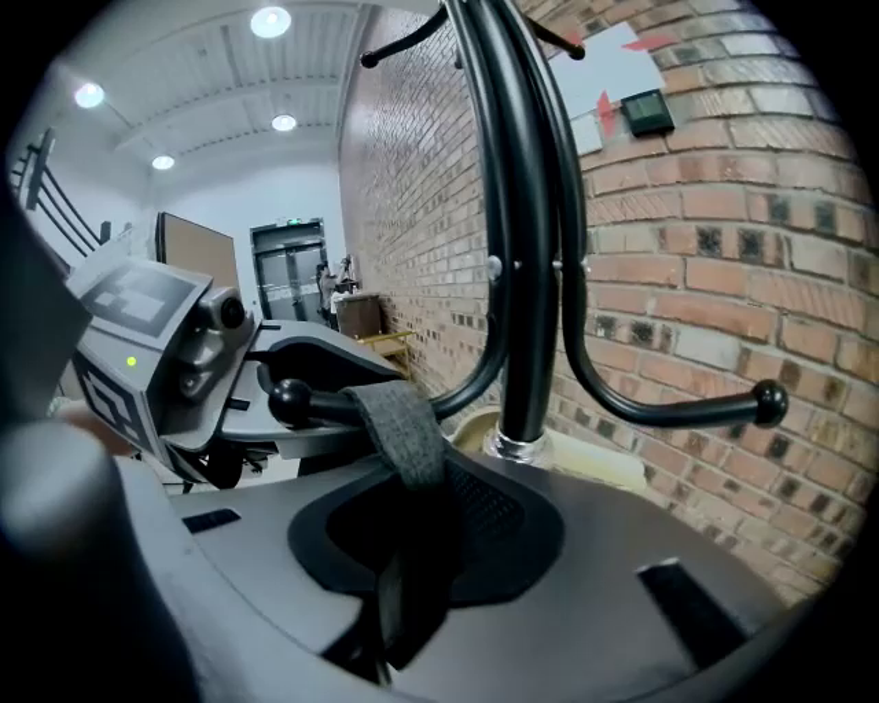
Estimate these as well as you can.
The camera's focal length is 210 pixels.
* **true width of the grey webbing strap at pixel (401, 423):** 0.03 meters
* **the grey webbing strap at pixel (401, 423) observed depth:** 0.10 meters
